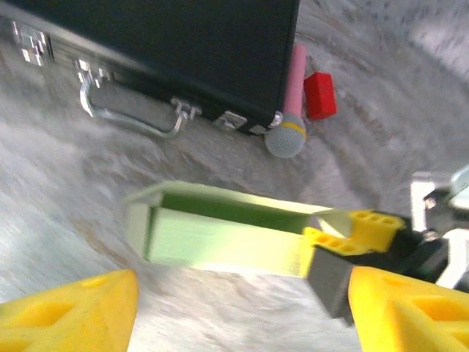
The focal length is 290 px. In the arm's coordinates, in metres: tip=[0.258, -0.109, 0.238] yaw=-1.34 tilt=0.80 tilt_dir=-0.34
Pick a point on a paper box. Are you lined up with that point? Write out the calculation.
Paper box: pixel (220, 238)
Where the gripper would land, going straight down: (156, 259)
Gap right in the image ≈ 0.046 m
Gap up in the image ≈ 0.014 m
Image right, in the arm's axes = (cos(yaw), sin(yaw)) = (cos(-1.34), sin(-1.34)) = (0.229, -0.973)
Image up, in the arm's axes = (-sin(yaw), cos(yaw)) = (0.973, 0.229)
Move = gap right × image right + gap up × image up = 0.046 × (0.229, -0.973) + 0.014 × (0.973, 0.229) = (0.024, -0.042) m
Goal = tip + move = (0.258, -0.109) + (0.024, -0.042) = (0.282, -0.151) m
Length of the move = √(0.024² + (-0.042)²) = 0.048 m
Lined up (within 0.02 m)? 0.048 ≥ 0.02, so no
